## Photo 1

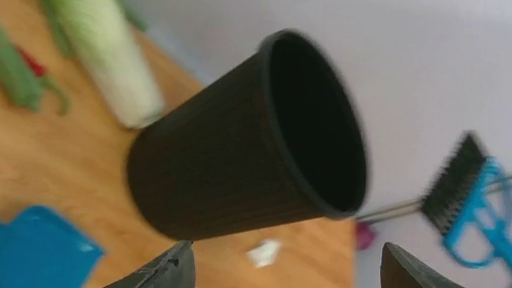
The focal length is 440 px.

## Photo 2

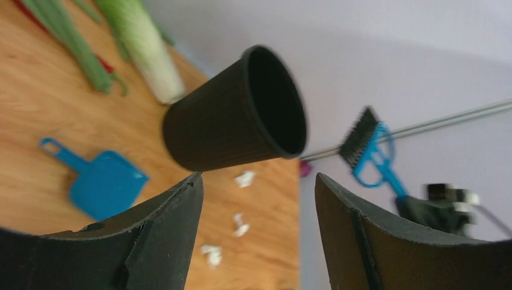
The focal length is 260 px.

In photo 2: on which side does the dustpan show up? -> left
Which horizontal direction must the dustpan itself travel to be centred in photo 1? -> right
